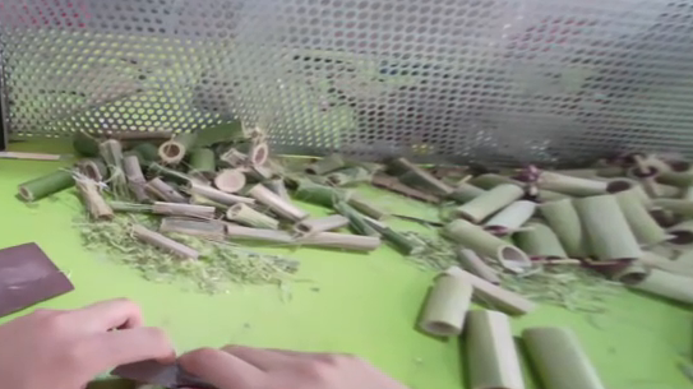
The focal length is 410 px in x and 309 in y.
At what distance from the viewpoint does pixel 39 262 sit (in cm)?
25.6

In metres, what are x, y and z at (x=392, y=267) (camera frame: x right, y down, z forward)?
(0.040, 0.087, 0.439)

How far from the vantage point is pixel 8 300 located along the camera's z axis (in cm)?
21.4

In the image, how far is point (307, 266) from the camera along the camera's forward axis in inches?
15.37

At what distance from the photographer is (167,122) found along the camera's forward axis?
1.688 feet

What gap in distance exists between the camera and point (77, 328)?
0.171m

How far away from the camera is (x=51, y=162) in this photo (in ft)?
1.255

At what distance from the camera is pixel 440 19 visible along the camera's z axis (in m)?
0.581

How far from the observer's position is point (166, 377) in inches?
8.09

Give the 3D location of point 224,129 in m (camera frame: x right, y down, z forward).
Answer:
(-0.118, -0.100, 0.470)

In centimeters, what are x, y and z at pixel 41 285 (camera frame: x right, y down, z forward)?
(-19.9, 8.5, 23.8)

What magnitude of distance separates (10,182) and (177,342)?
275 millimetres

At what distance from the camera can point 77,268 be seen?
27.1 cm

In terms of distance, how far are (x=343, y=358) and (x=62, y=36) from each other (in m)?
0.509
